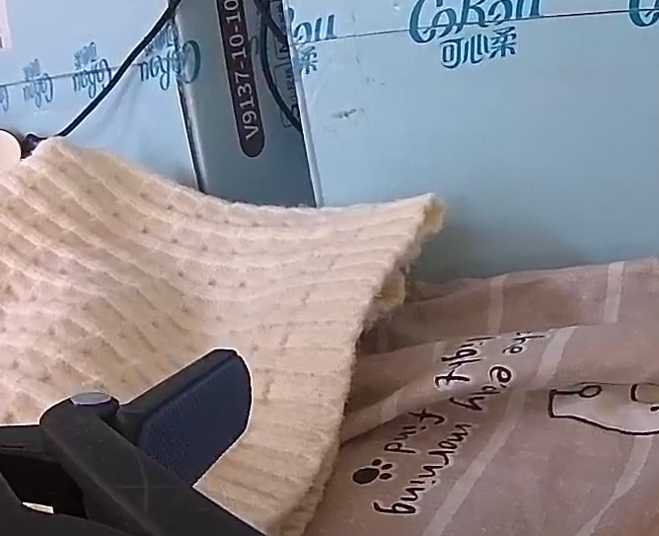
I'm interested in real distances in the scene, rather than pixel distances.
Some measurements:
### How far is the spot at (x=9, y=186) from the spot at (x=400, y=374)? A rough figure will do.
Approximately 209 millimetres.

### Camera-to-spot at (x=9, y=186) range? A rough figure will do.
It's roughly 331 millimetres from the lens.

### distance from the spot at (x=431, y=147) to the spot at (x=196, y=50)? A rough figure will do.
143 millimetres or so.

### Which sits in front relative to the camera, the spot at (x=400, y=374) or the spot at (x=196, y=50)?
The spot at (x=400, y=374) is the nearer one.

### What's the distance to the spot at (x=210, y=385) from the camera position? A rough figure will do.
That's 119 millimetres.

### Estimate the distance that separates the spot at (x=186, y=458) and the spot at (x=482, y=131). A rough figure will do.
Roughly 201 millimetres.

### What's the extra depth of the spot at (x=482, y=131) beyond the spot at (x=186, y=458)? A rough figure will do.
I'd say 165 millimetres.

